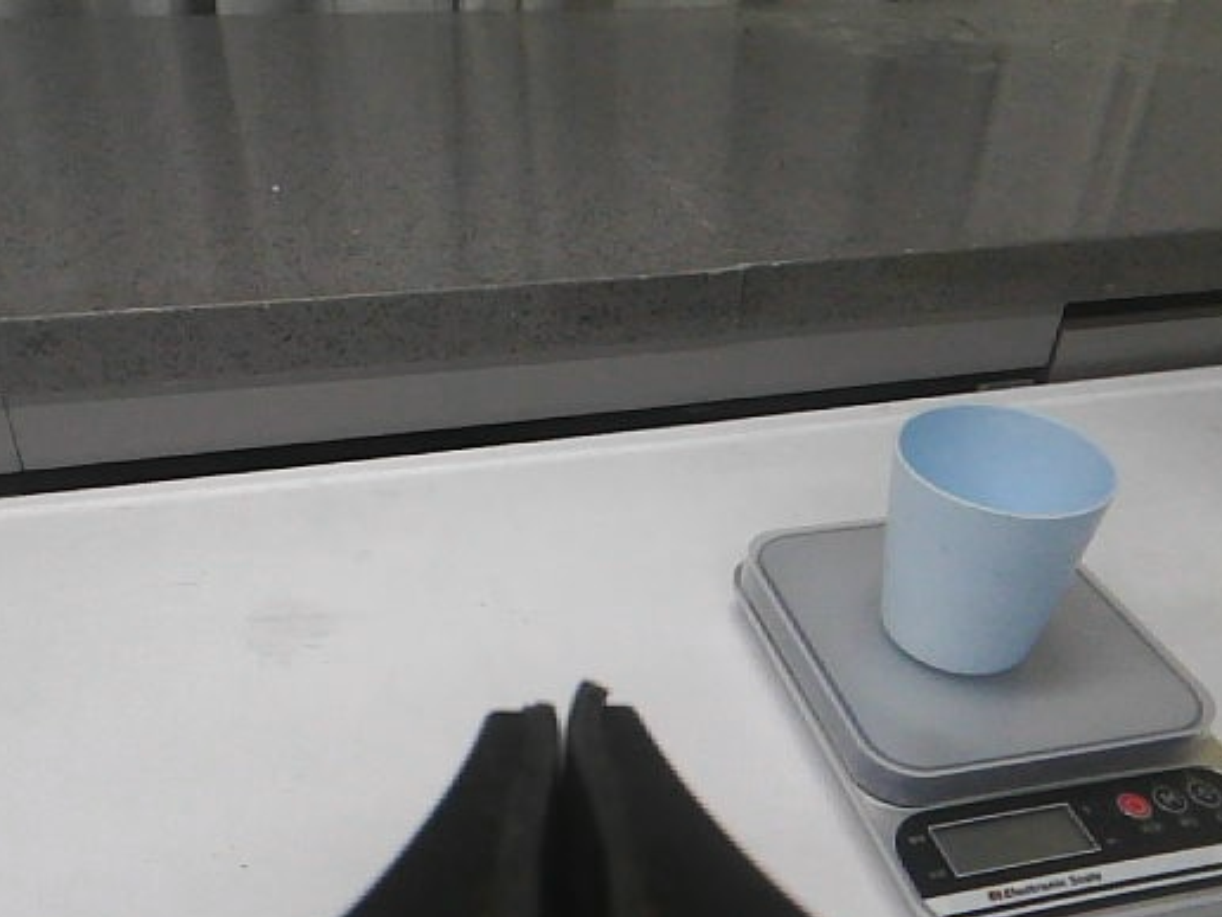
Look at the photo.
### From end to end, how long is the cup at pixel (979, 567)? Use cm. Round it.
10

